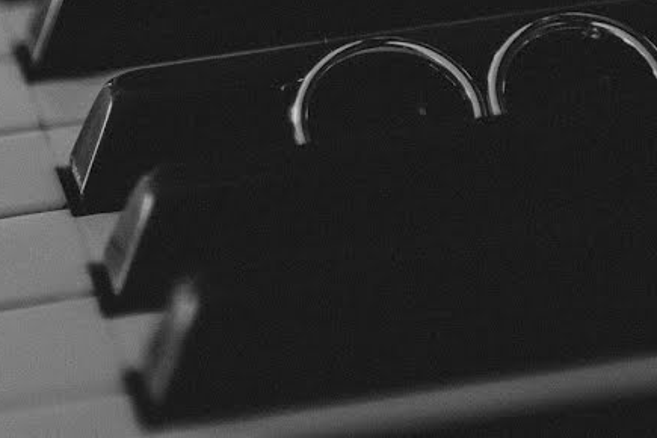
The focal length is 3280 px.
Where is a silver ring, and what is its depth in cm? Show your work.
Pixel: (369, 49)
Opposite edges: (296, 91), (459, 65)
Size in pixels = √((459 − 296)² + (91 − 65)²) = 165 px
Actual size ≈ 1.8 cm
Distance from the camera = focal length × actual size ÷ size in pixels = 3280 × 1.8 ÷ 165 = 35.8 cm
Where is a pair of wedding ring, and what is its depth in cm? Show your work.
Pixel: (456, 79)
Opposite edges: (296, 94), (653, 43)
Size in pixels = √((653 − 296)² + (94 − 43)²) = 361 px
Actual size ≈ 4.1 cm
Distance from the camera = focal length × actual size ÷ size in pixels = 3280 × 4.1 ÷ 361 = 37.3 cm
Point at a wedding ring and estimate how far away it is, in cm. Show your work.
Pixel: (363, 92)
Opposite edges: (296, 94), (471, 80)
Size in pixels = √((471 − 296)² + (94 − 80)²) = 176 px
Actual size ≈ 2.0 cm
Distance from the camera = focal length × actual size ÷ size in pixels = 3280 × 2.0 ÷ 176 = 37.3 cm
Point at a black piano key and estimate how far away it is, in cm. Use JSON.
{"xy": [539, 177], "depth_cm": 35.5}
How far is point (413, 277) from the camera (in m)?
0.33
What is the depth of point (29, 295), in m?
0.35
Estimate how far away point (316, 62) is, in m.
0.38
